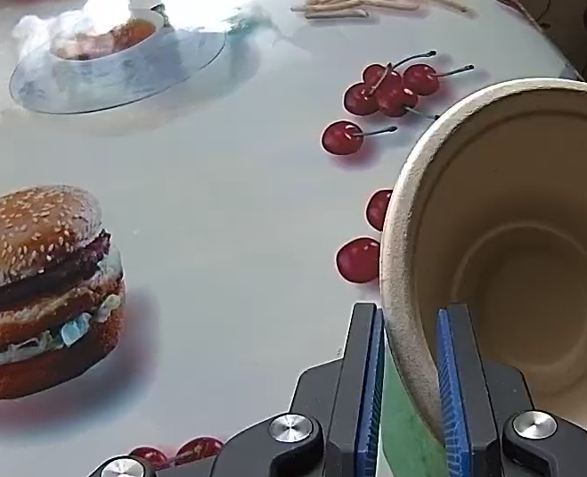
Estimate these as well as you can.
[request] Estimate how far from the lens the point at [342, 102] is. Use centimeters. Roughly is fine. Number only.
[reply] 25
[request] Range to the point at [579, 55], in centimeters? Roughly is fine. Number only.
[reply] 43
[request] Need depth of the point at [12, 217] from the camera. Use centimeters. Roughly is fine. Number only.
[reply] 21
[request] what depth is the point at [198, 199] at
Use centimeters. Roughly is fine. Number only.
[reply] 22
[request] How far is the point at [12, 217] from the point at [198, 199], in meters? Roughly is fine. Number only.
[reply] 0.08
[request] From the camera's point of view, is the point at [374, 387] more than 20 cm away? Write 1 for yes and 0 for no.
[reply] 0
